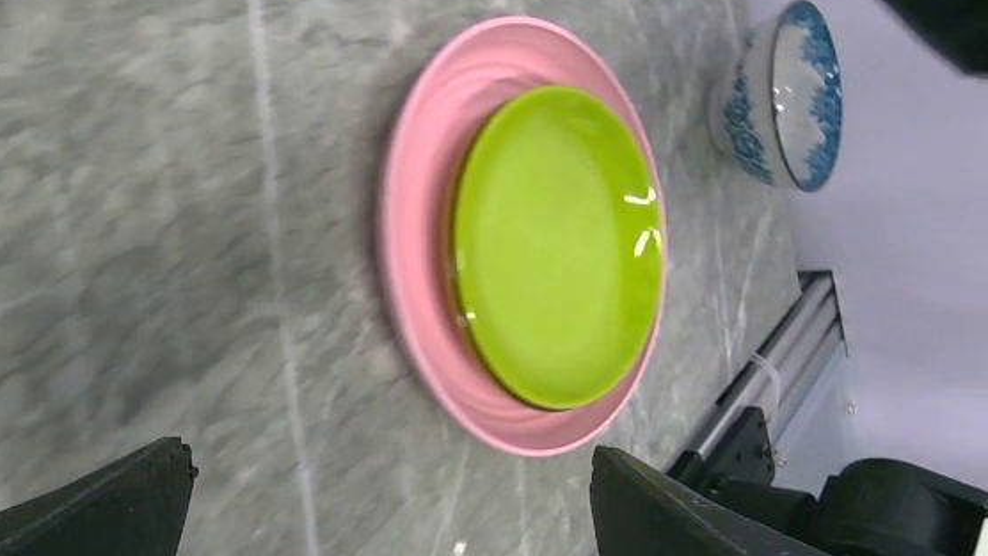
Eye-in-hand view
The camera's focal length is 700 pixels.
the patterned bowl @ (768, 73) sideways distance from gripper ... 21 centimetres to the right
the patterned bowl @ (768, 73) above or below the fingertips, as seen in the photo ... above
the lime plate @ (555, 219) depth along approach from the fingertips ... 19 centimetres
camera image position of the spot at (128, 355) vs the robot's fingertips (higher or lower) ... higher
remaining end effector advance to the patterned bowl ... 32 centimetres
